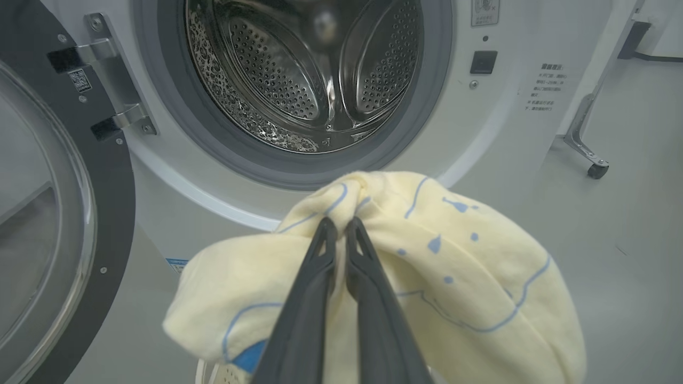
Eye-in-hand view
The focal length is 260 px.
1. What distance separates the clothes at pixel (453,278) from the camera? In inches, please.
approx. 3.6 inches
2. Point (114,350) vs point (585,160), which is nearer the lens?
point (114,350)
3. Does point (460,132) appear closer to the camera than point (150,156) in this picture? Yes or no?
yes
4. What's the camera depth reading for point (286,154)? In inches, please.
approx. 15.4 inches
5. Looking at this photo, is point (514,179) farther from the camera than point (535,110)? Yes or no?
yes
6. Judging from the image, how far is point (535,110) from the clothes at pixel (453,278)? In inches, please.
approx. 10.2 inches
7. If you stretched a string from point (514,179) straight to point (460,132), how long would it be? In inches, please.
approx. 3.7 inches
